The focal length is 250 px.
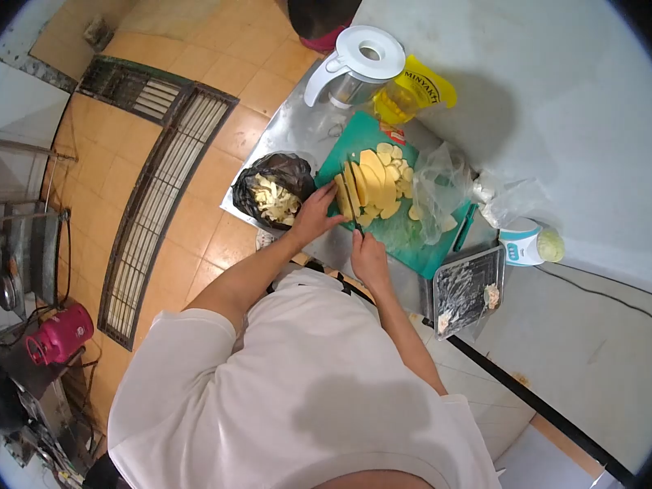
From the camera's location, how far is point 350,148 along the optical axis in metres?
0.615

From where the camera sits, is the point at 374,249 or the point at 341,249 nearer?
the point at 374,249

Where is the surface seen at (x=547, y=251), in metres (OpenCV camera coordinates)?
(0.719, 0.011, 0.574)

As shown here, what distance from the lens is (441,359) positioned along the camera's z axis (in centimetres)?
183.3

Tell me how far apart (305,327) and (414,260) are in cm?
46.7

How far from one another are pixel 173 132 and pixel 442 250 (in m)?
1.579

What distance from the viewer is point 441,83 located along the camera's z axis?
15.66 inches

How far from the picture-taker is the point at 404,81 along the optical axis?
45.2 centimetres

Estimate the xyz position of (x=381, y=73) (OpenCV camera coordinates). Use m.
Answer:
(0.104, -0.310, 0.370)

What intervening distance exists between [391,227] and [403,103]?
13.23 inches

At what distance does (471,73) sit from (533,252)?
61.5 centimetres

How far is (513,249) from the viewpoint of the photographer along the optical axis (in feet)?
2.336

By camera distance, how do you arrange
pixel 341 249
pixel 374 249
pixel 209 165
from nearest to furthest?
1. pixel 374 249
2. pixel 341 249
3. pixel 209 165

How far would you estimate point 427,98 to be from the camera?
1.480 feet

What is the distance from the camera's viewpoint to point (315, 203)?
557 millimetres

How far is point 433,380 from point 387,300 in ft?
0.605

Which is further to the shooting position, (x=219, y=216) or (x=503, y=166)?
(x=219, y=216)

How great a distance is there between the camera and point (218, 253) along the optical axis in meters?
1.396

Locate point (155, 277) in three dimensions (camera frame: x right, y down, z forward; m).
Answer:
(-1.047, 0.194, 1.272)

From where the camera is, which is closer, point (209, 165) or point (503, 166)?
point (503, 166)

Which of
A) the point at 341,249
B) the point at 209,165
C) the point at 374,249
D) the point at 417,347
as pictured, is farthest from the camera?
the point at 209,165

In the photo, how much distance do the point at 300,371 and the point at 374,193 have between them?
1.671ft

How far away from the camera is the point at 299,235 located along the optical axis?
0.537 meters
